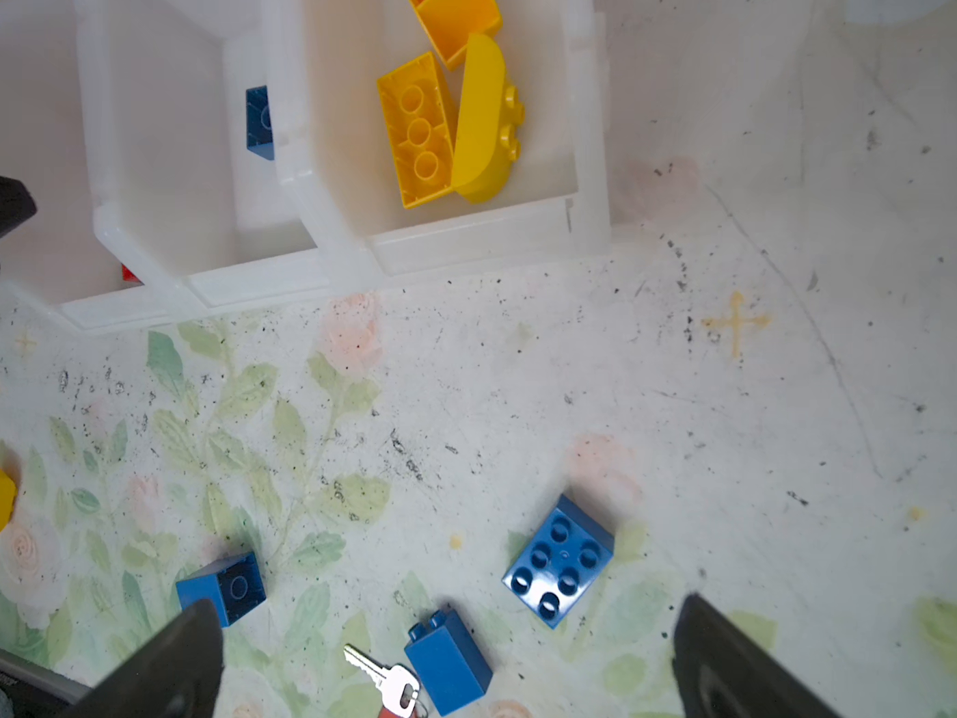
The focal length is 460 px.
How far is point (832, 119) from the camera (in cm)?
18.8
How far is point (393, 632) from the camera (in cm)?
27.5
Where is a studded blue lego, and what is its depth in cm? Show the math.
Position in the image: (562, 563)
Endpoints: (524, 602), (593, 519)
Span in pixels = sqrt((593 - 524)^2 + (602 - 519)^2) = 108 px
Actual span ≈ 5.1 cm
Depth = focal length * actual span / span in pixels = 460 * 5.1 / 108 = 21.7 cm
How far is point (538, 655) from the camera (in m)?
0.243
